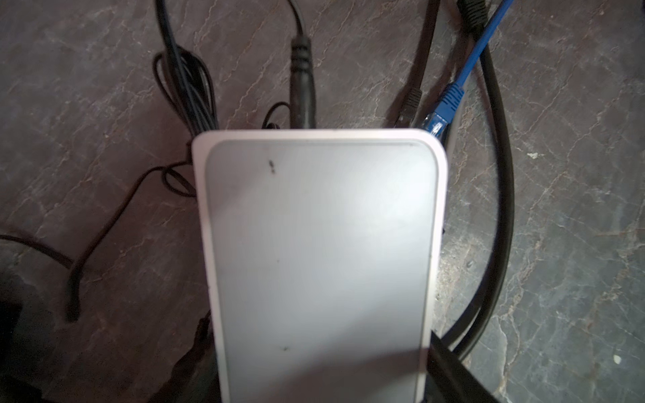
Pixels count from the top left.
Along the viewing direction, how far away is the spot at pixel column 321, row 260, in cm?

About 6.6cm

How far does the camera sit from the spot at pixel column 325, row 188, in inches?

About 2.4in

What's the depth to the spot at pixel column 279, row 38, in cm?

About 15.8cm

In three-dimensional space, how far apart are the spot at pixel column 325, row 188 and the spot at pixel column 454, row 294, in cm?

About 12.6cm

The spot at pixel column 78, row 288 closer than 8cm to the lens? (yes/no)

No

